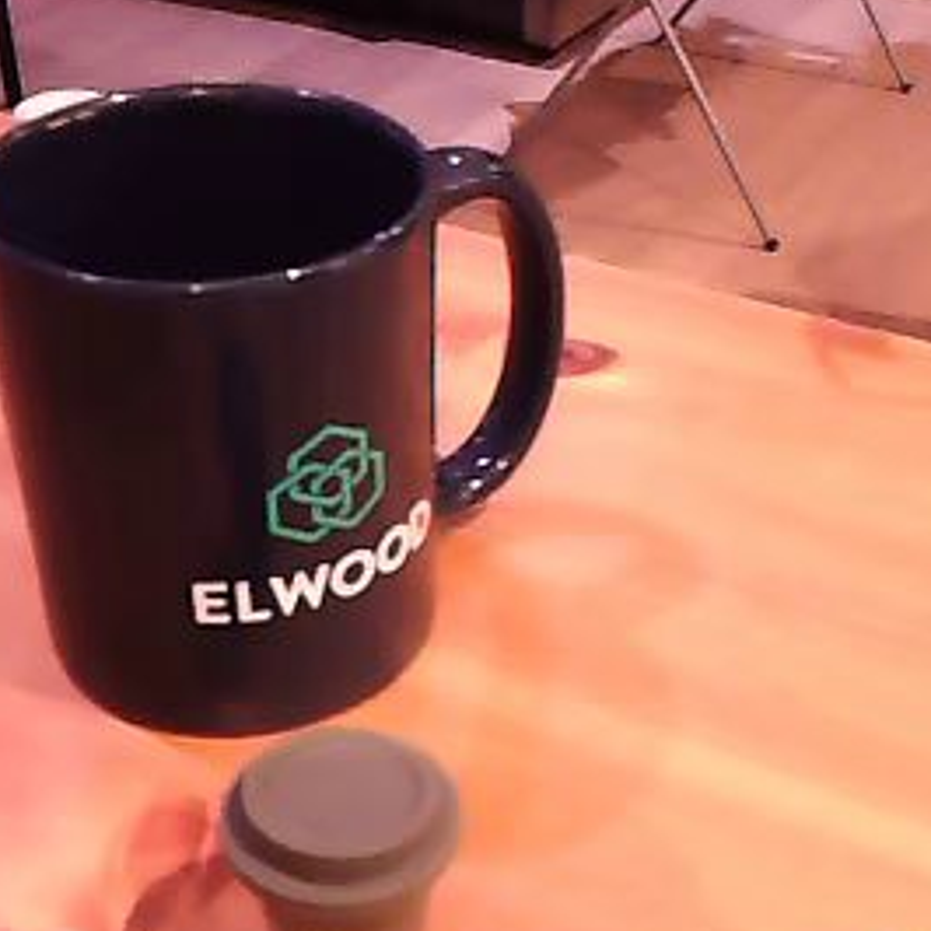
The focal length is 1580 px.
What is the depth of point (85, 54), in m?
2.642
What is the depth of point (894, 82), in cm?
251.7
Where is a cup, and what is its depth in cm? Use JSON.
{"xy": [229, 386], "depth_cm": 25.5}
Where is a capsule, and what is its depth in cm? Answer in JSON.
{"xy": [341, 873], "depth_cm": 22.9}
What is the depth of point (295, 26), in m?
2.719
